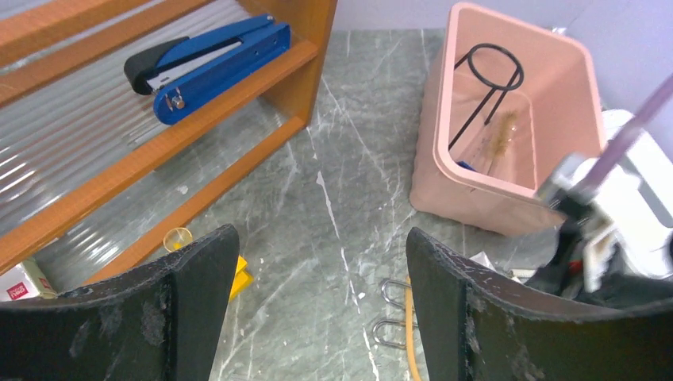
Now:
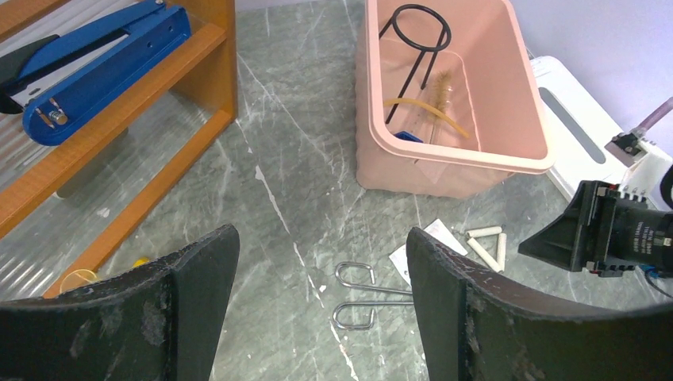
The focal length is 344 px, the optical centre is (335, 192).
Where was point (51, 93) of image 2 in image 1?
[178, 82]
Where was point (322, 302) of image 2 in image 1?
[359, 308]
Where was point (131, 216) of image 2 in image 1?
[206, 196]
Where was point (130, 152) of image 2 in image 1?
[213, 141]
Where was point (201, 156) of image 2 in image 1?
[271, 155]
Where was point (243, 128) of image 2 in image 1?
[312, 136]
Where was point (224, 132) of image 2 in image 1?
[295, 136]
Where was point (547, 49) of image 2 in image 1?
[622, 103]
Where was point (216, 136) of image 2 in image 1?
[287, 139]
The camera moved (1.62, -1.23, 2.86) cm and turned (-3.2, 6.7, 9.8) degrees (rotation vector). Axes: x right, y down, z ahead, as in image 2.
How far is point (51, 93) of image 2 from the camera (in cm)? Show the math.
Same point in image 1: (178, 82)
Lens distortion: small
Corrected for the turn = (178, 82) rotated by (3.2, -6.7, -9.8) degrees = (103, 87)
Shift in x = 103 - 51 = 52 px
Pixels from centre = 103 - 335 = -232 px
Depth = (focal length * move right - pixels from centre * move ahead) / shift = (344 * 1.62 - (-232) * 2.86) / 52 = (557.28 - (-663.52)) / 52 = 1220.8 / 52 = 23.5 cm
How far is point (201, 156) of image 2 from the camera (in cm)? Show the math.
Same point in image 1: (271, 155)
Lens distortion: small
Corrected for the turn = (271, 155) rotated by (3.2, -6.7, -9.8) degrees = (221, 149)
Shift in x = 221 - 201 = 20 px
Pixels from centre = 221 - 335 = -114 px
Depth = (focal length * move right - pixels from centre * move ahead) / shift = (344 * 1.62 - (-114) * 2.86) / 20 = (557.28 - (-326.04)) / 20 = 883.32 / 20 = 44.2 cm
